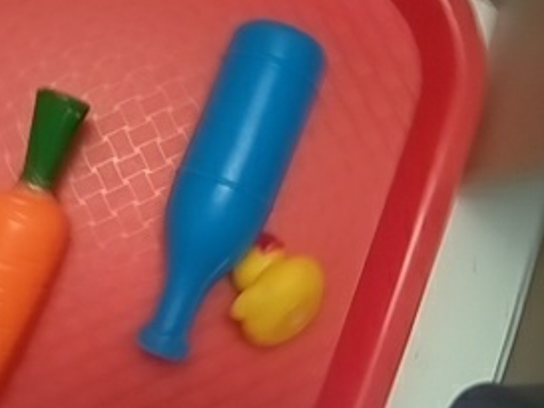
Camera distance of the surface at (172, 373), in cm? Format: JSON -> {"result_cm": 21.8}
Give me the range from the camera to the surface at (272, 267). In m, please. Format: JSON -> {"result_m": 0.205}
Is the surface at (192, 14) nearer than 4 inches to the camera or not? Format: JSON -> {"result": false}
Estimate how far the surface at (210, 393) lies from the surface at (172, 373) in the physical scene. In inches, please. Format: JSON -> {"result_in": 0.6}
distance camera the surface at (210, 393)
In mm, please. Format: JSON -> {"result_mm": 220}
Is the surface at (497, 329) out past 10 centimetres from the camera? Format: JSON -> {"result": true}
